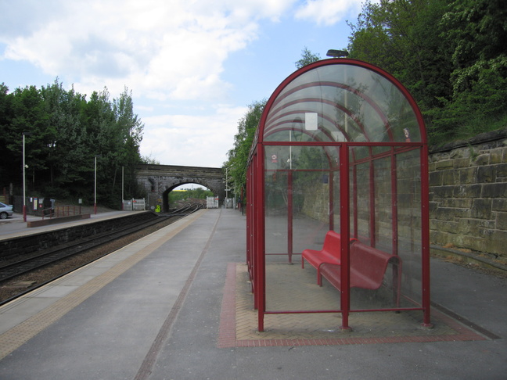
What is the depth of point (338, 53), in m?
5.512
